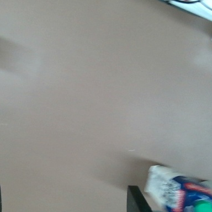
Measured at the fingertips, my distance to the milk at column 183, row 194 is 32.5 cm.
